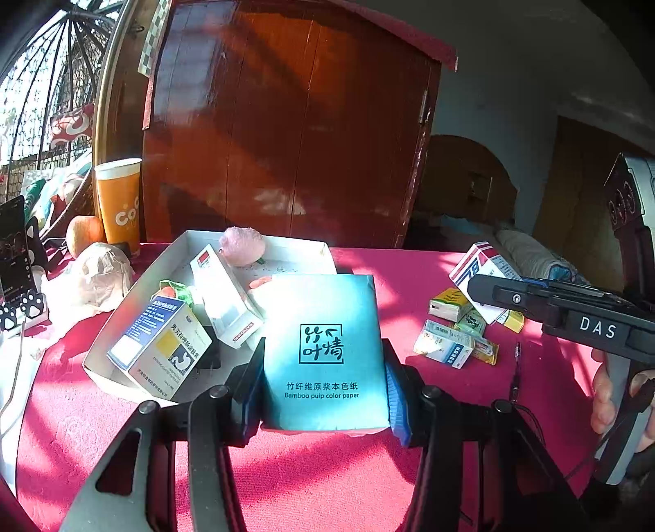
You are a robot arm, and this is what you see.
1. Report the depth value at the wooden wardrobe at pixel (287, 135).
Around 38 centimeters.
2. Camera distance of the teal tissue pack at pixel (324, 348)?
The teal tissue pack at pixel (324, 348) sits about 10 centimeters away.
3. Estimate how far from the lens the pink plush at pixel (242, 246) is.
Somewhere near 36 centimeters.
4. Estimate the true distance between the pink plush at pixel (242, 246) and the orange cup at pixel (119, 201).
Straight line: 22 centimeters.
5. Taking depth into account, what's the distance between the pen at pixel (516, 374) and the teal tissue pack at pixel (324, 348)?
Roughly 32 centimeters in a straight line.
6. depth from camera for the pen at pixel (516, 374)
25 centimeters or so.
